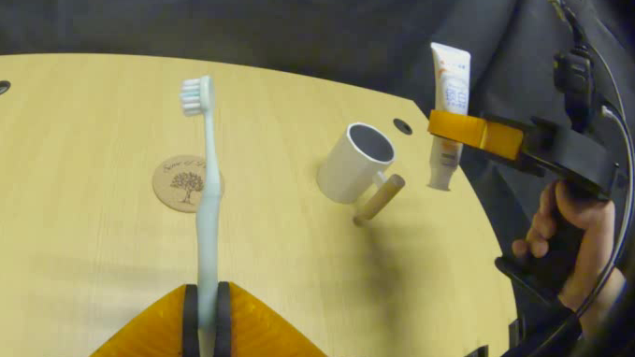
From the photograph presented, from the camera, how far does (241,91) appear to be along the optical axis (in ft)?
1.89

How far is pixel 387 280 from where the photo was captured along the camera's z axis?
0.42 m

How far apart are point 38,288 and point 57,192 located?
0.15 m

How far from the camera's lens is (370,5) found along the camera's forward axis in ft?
2.10

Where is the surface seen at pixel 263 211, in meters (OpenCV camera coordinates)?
(-0.073, 0.052, 0.406)

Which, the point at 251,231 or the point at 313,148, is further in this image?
the point at 313,148

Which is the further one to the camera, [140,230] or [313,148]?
[313,148]

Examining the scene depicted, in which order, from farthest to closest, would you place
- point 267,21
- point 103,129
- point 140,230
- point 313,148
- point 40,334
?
point 267,21 → point 313,148 → point 103,129 → point 140,230 → point 40,334

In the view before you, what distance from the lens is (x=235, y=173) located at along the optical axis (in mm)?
428

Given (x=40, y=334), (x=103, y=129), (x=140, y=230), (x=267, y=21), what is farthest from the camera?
(x=267, y=21)

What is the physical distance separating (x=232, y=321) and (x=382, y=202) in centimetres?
34.1

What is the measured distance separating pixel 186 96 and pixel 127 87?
0.44 meters

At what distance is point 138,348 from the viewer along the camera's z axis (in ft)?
0.24

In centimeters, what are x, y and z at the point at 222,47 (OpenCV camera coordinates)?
(-20.9, -36.4, 63.6)

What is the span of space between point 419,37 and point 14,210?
1.00 meters

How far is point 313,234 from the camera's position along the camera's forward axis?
0.42 meters

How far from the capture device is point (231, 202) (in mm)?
392

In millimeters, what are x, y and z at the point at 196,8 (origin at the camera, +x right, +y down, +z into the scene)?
(-236, -439, 535)

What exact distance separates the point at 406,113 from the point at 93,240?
0.80 metres

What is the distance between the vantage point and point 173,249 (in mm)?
311

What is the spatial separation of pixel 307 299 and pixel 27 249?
0.35m

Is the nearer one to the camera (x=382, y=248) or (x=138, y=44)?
(x=382, y=248)

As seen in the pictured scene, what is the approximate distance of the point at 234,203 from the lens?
393 millimetres
